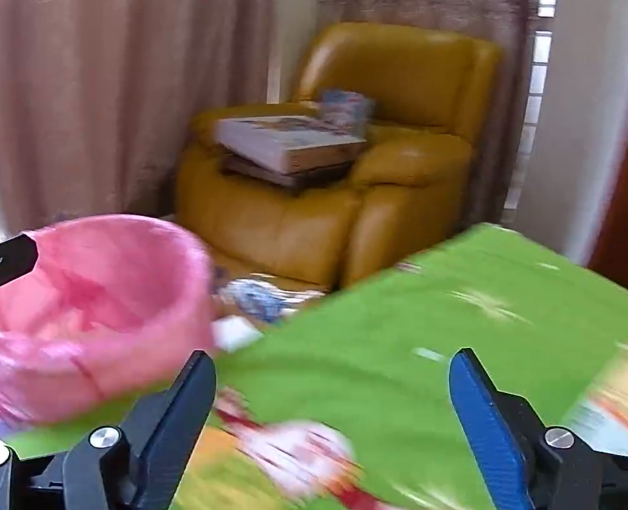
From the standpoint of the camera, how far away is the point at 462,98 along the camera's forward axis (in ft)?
4.473

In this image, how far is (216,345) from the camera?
1.033ft

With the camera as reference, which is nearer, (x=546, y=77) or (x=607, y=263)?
(x=607, y=263)

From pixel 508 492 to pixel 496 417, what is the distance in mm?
19

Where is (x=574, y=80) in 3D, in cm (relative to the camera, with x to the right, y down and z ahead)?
(93.9, -64.2, 114.7)

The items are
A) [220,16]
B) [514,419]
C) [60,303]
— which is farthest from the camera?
[220,16]

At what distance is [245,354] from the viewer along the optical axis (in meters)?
0.292

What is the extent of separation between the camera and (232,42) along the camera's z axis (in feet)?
4.800

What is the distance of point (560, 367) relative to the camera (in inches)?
10.87

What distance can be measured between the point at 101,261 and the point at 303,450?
1.086ft

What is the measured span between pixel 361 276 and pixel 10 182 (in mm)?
1025

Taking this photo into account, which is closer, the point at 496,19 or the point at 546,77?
the point at 546,77

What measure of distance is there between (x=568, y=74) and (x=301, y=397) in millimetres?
1500

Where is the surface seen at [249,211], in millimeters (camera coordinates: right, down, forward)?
(-188, -127, 1164)

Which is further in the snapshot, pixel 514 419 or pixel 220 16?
pixel 220 16

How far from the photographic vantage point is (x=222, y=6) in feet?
4.324

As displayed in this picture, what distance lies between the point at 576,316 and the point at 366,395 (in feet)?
0.783

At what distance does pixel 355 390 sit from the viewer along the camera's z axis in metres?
0.263

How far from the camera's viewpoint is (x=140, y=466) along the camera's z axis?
0.067 m

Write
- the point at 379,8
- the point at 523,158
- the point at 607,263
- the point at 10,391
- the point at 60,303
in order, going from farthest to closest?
1. the point at 379,8
2. the point at 523,158
3. the point at 607,263
4. the point at 60,303
5. the point at 10,391

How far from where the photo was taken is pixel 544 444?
6.6 centimetres

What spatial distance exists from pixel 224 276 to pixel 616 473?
4.077ft

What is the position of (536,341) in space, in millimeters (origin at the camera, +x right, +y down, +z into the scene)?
(191, 75, 306)
